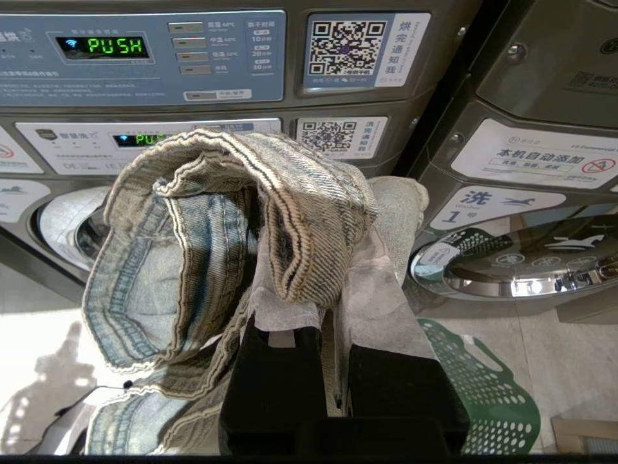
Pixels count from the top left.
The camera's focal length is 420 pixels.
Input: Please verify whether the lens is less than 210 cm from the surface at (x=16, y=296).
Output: yep
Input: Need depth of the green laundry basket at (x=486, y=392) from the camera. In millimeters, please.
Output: 1154 mm
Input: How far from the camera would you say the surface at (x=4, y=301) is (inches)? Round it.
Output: 44 in
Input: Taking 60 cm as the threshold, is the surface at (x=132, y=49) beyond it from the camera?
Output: nope
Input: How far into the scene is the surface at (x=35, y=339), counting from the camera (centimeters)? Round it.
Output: 124 cm
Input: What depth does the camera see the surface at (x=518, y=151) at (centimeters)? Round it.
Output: 50 cm
